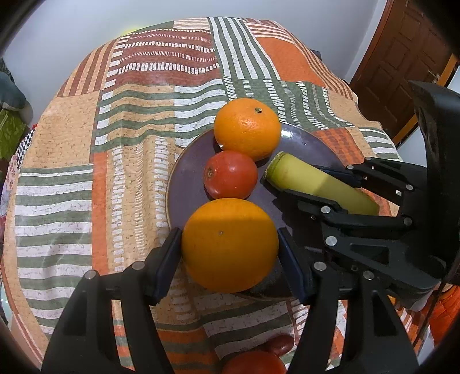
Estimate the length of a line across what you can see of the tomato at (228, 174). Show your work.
Actual size ≈ 4.5 cm
Edge pixels: (203, 175), (257, 174)
Apparent size = √((257 - 203)² + (175 - 174)²) = 54 px
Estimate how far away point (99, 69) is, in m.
0.181
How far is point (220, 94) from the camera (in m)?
0.221
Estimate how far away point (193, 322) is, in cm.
9.9
